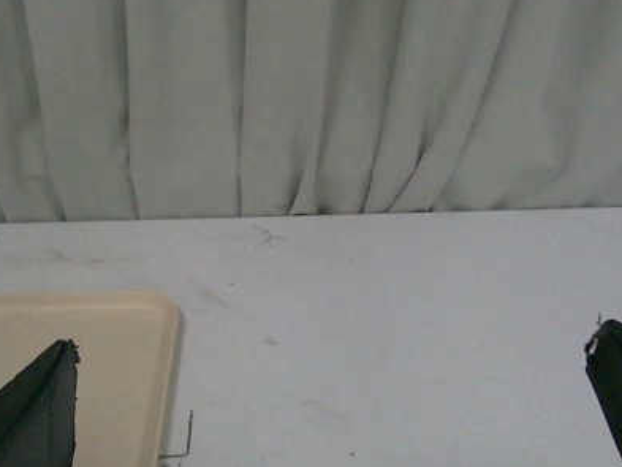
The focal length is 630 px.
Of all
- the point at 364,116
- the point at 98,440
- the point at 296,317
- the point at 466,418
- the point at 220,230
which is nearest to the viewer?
the point at 98,440

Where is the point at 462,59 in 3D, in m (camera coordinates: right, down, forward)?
(0.122, -0.141, 0.515)

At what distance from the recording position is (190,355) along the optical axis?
0.469m

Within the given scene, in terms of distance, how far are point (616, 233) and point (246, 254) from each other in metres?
0.357

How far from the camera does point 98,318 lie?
1.616ft

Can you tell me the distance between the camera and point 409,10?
0.483 m

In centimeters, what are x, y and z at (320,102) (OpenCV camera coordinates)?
(0.7, -10.9, 51.9)

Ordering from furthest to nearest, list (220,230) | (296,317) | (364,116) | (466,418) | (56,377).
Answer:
(220,230), (364,116), (296,317), (466,418), (56,377)

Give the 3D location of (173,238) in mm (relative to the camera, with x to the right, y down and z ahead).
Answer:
(-131, 4, 591)

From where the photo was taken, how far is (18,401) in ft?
0.263

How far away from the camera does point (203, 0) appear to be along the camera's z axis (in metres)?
0.462

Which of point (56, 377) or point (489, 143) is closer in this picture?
point (56, 377)

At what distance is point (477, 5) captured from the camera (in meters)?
0.486

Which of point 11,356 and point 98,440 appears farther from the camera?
point 11,356

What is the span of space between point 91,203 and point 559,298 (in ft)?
1.403

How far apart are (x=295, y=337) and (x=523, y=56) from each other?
11.72 inches

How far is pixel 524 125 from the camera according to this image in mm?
576

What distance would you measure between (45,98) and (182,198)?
15.7 centimetres

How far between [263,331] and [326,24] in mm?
241

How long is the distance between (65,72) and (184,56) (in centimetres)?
9.7

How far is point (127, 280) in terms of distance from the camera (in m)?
0.535

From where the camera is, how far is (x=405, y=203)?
2.069 feet

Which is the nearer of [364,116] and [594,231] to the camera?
[364,116]
